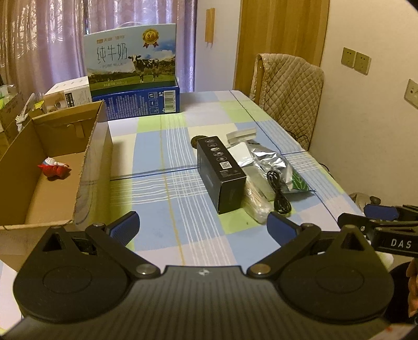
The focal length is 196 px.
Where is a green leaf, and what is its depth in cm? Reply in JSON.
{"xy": [299, 182], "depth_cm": 35.8}
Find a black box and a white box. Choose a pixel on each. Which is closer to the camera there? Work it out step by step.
Black box: at (221, 174), depth ≈ 29.8 cm
White box: at (240, 135), depth ≈ 44.7 cm
Compare the depths: 29.8 < 44.7
Answer: black box
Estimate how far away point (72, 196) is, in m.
0.34
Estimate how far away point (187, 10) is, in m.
1.12
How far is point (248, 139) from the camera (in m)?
0.46
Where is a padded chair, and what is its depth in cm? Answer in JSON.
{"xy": [290, 89], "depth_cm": 81.1}
